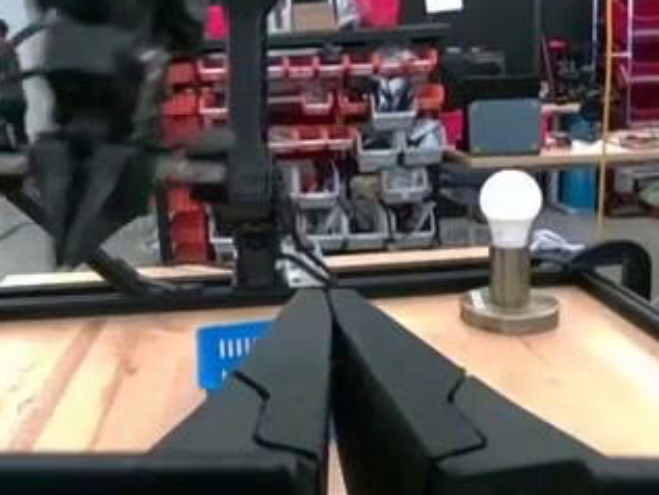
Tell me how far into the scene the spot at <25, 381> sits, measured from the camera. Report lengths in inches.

23.2

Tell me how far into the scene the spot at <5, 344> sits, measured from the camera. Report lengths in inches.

26.6

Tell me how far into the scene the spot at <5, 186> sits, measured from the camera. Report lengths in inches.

16.4

